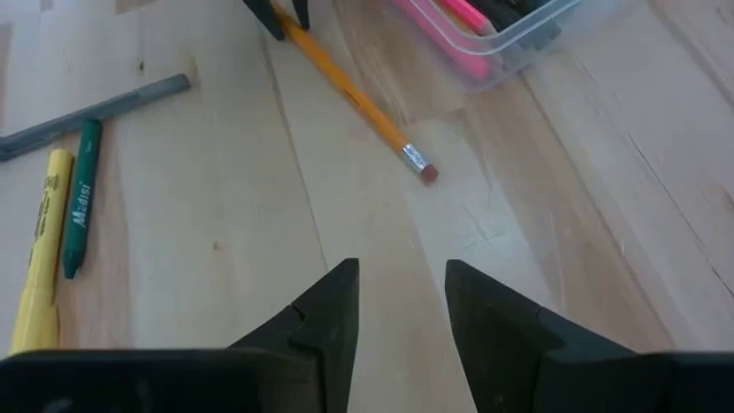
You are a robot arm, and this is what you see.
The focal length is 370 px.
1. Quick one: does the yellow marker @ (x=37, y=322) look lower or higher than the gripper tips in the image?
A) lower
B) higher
A
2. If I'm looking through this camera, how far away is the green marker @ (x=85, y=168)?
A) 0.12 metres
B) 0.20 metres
B
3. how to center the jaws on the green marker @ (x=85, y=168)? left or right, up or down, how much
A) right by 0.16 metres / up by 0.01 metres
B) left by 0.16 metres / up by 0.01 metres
B
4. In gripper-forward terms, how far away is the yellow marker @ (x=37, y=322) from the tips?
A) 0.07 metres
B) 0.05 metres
B
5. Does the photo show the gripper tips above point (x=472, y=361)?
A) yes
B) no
A
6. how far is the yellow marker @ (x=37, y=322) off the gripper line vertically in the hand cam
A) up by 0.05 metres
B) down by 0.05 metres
B
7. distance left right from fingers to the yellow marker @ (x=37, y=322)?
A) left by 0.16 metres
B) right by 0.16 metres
A
